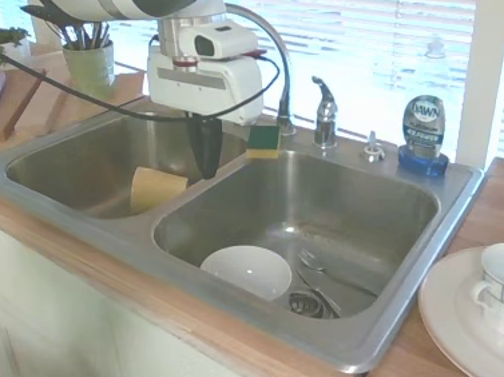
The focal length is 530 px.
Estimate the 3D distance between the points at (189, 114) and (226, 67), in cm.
12.9
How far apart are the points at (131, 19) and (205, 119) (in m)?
0.170
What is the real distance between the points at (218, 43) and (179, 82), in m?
0.117
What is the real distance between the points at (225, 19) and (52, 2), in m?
0.197
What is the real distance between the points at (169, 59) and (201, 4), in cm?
10.5
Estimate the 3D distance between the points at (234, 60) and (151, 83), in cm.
17.7
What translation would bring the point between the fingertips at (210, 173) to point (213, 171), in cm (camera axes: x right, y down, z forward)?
0.5, -0.2, -0.9
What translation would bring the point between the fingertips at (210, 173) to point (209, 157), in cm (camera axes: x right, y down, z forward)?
0.1, -2.3, -2.5
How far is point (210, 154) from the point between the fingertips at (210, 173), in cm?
3.7
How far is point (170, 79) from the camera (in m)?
0.704
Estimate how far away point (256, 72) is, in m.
0.625
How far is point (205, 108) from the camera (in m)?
0.667
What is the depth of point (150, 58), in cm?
72.3
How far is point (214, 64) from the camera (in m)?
0.614
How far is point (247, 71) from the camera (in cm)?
61.6
